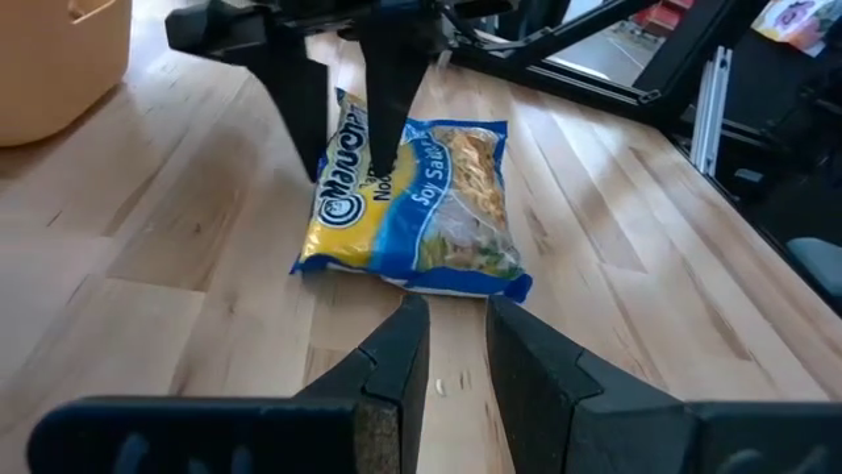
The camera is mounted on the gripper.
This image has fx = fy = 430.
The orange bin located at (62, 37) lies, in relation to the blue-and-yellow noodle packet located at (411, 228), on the left side of it in the image.
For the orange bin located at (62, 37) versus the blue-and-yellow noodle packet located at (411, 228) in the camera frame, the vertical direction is up.
